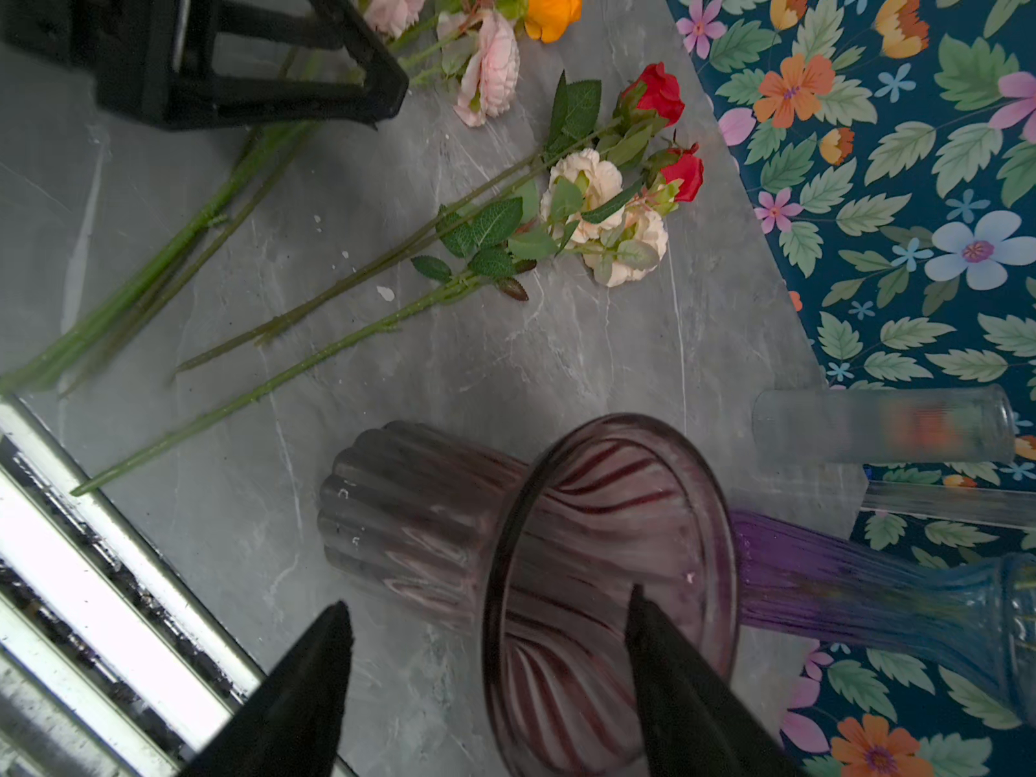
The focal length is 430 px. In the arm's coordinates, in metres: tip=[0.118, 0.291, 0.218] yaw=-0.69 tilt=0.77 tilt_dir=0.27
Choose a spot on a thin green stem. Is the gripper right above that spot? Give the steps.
Thin green stem: pixel (467, 281)
Going straight down, the gripper lands at: (483, 624)
Error right in the image ≈ 0.097 m (measured in the arm's xy plane; from this camera angle, the point appears left of the landing spot)
Error up in the image ≈ 0.150 m
Image right, in the arm's axes = (cos(yaw), sin(yaw)) = (cos(-0.69), sin(-0.69)) = (0.771, -0.637)
Image up, in the arm's axes = (-sin(yaw), cos(yaw)) = (0.637, 0.771)
Move = error right × image right + error up × image up = 0.097 × (0.771, -0.637) + 0.150 × (0.637, 0.771) = (0.170, 0.054) m
Target = tip + move = (0.118, 0.291) + (0.170, 0.054) = (0.288, 0.345) m
Distance to move = √(0.170² + 0.054²) = 0.178 m
Lined up (within 0.02 m)? 0.178 ≥ 0.02, so no
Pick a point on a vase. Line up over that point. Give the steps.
Vase: pixel (825, 589)
Going straight down, the gripper lands at: (483, 624)
Error right in the image ≈ 0.395 m
Error up in the image ≈ -0.083 m (measured in the arm's xy plane; from this camera angle, the point appears above the landing spot)
Image right, in the arm's axes = (cos(yaw), sin(yaw)) = (cos(-0.69), sin(-0.69)) = (0.771, -0.637)
Image up, in the arm's axes = (-sin(yaw), cos(yaw)) = (0.637, 0.771)
Move = error right × image right + error up × image up = 0.395 × (0.771, -0.637) + (-0.083) × (0.637, 0.771) = (0.252, -0.316) m
Target = tip + move = (0.118, 0.291) + (0.252, -0.316) = (0.370, -0.025) m
Distance to move = √(0.252² + (-0.316)²) = 0.404 m
Lined up before the move (within 0.02 m)? 0.404 ≥ 0.02, so no
